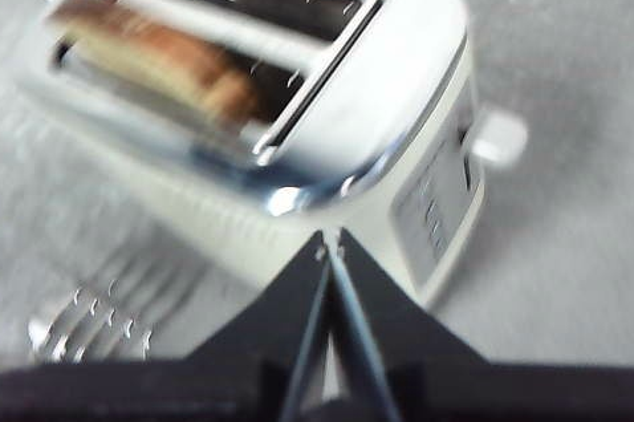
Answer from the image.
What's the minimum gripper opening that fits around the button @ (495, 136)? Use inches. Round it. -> approximately 1 in
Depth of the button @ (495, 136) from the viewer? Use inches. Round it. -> approximately 11 in
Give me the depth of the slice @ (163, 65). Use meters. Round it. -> approximately 0.27 m
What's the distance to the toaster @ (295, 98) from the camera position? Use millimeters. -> approximately 269 mm
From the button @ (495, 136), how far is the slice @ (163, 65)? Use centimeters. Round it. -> approximately 16 cm
